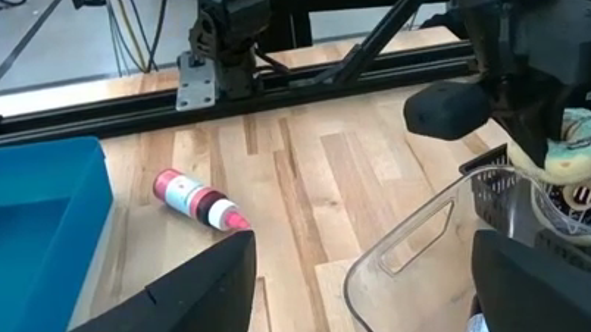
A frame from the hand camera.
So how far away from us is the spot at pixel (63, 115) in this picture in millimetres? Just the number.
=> 657
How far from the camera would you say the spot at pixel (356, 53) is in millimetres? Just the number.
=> 626
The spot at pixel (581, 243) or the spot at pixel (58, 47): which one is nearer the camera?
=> spot at pixel (581, 243)
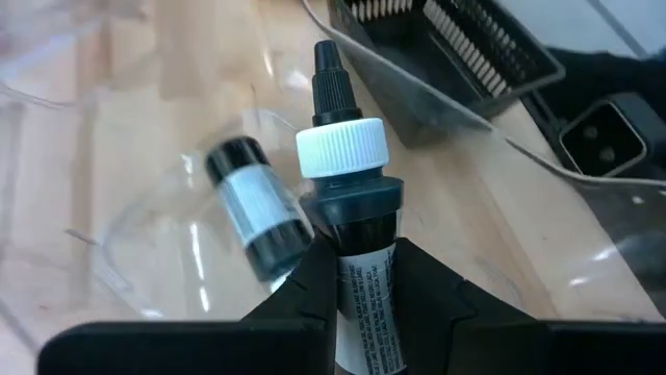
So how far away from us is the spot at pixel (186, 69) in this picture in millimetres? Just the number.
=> 255
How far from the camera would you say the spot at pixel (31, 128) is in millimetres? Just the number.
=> 219
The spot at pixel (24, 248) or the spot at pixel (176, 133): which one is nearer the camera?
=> spot at pixel (24, 248)
